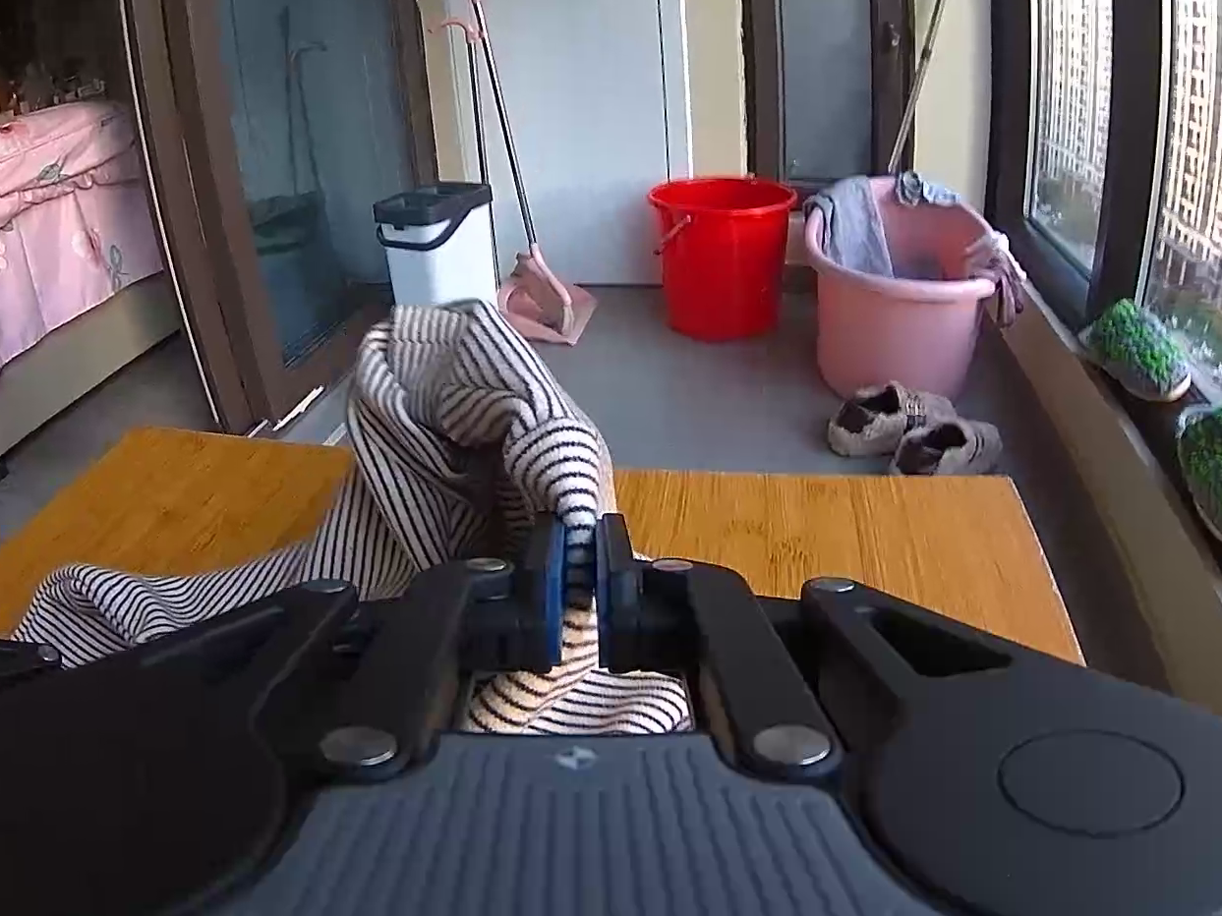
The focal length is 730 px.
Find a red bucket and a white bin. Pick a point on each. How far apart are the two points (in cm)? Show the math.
Red bucket: pixel (723, 230), depth ≈ 152.7 cm
White bin: pixel (433, 230), depth ≈ 142.0 cm
Difference in the image plane ≈ 59.7 cm
Depth difference = 152.7 - 142.0 = 10.7 cm
Distance = sqrt(difference in the image plane^2 + depth difference^2) = sqrt(59.7^2 + 10.7^2) = 60.7 cm
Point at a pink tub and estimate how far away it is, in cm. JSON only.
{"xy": [881, 327], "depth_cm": 126.3}
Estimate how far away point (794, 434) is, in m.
1.294
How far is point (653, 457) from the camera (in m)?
1.280
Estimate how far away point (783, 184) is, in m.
1.675
